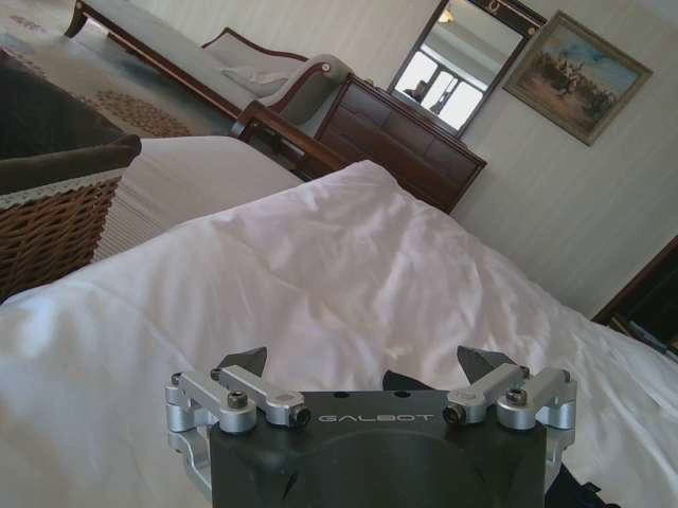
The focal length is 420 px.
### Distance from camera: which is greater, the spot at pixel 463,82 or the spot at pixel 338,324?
The more distant is the spot at pixel 463,82.

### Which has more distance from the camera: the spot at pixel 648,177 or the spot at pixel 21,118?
The spot at pixel 648,177, by depth.

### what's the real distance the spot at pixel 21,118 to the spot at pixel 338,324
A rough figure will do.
Looks like 0.5 metres.

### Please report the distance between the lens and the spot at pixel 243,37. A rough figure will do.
The camera is 3.4 metres from the spot at pixel 243,37.

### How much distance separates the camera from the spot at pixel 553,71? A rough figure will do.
3.0 metres, roughly.

